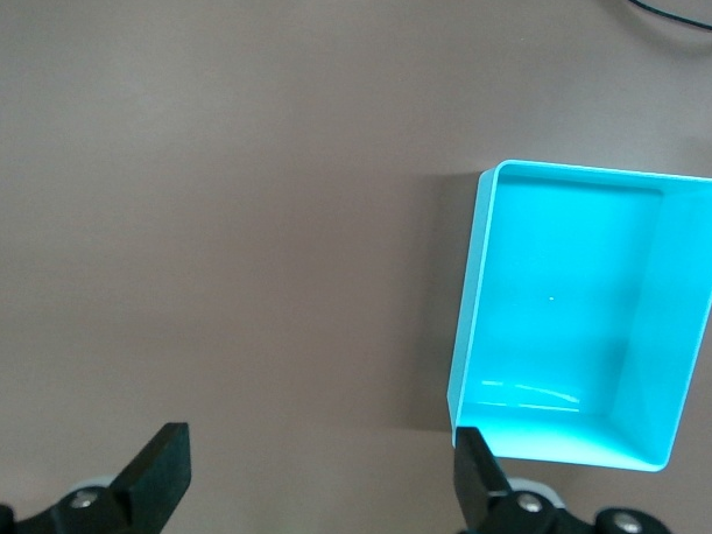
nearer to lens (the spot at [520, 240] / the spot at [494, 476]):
spot at [494, 476]
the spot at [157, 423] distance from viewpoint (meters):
0.612
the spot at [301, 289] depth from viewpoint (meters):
0.569
